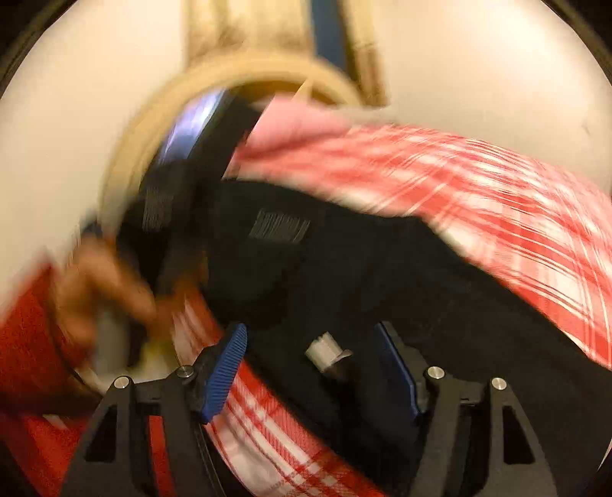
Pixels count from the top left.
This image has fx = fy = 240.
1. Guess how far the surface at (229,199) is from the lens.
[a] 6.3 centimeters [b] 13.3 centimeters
[b] 13.3 centimeters
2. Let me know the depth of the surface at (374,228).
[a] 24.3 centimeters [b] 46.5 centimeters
[a] 24.3 centimeters
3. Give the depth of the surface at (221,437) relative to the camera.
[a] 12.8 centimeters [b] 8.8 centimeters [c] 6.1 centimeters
[a] 12.8 centimeters
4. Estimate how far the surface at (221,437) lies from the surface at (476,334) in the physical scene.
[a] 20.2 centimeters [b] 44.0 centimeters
[a] 20.2 centimeters
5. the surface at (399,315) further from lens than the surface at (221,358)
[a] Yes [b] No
[a] Yes
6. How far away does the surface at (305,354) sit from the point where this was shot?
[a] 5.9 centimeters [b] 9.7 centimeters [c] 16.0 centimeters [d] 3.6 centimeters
[c] 16.0 centimeters
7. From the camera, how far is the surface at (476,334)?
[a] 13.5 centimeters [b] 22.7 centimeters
[a] 13.5 centimeters
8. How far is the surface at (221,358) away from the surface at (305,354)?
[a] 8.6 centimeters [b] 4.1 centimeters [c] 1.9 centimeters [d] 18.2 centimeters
[a] 8.6 centimeters
